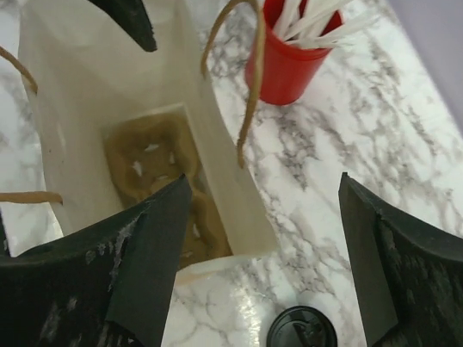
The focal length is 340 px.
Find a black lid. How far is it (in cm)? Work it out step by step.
Pixel: (301, 325)
Edge pixels: (271, 326), (332, 326)
Size in the image = 332 - 271 = 61 px
True size: about 7.9 cm
Depth = focal length * true size / size in the image = 340 * 7.9 / 61 = 44.0 cm
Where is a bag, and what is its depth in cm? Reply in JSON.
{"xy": [95, 86], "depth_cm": 33.6}
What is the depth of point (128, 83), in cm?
36.0
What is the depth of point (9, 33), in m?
0.48
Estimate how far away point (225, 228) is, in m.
0.42
